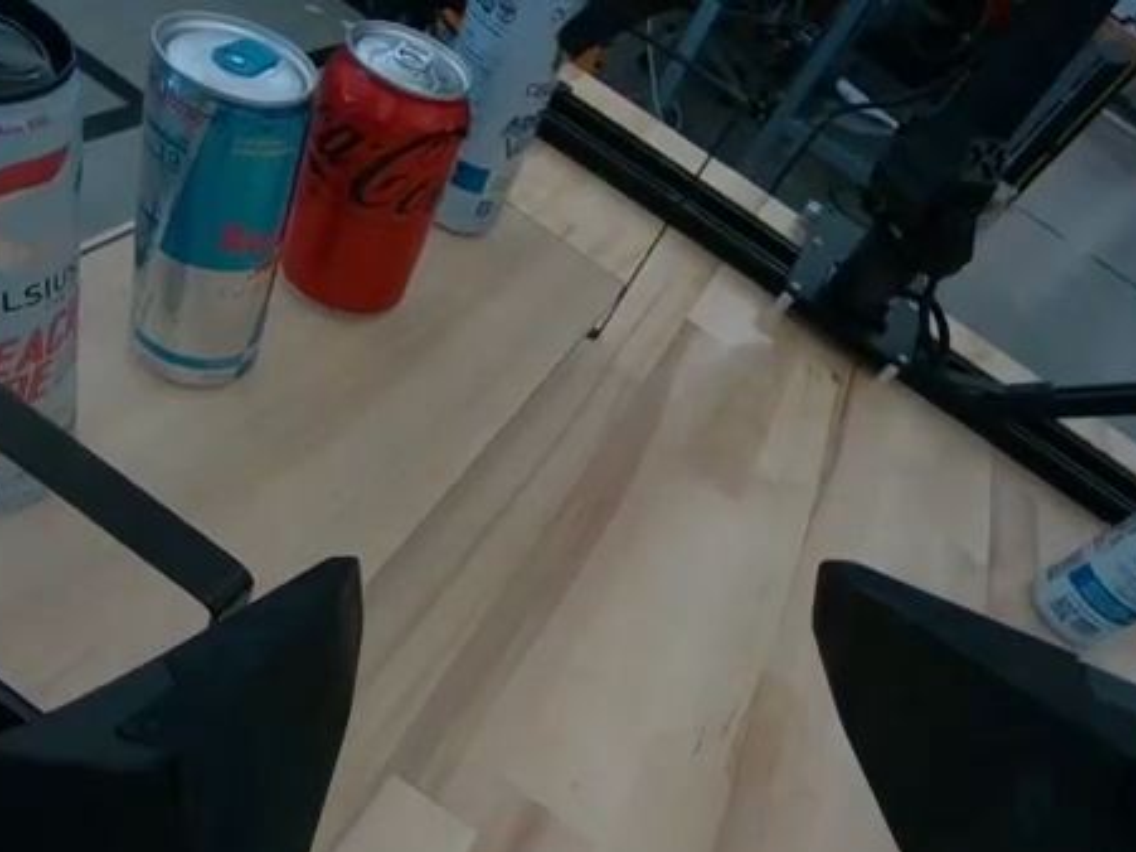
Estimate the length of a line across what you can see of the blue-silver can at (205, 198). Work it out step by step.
True span ≈ 5.0 cm
Edges: (139, 192), (287, 207)
Span in the image = √((287 − 139)² + (207 − 192)²) = 149 px
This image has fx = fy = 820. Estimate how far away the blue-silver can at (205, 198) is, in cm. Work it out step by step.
Distance = focal length × true span / span in the image = 820 × 5.0 / 149 = 27.5 cm
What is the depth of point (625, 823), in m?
0.351
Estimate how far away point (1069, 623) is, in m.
0.553
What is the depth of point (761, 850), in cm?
36.8
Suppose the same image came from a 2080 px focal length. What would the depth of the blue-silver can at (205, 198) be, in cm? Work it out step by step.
Distance = focal length × true span / span in the image = 2080 × 5.0 / 149 = 69.8 cm
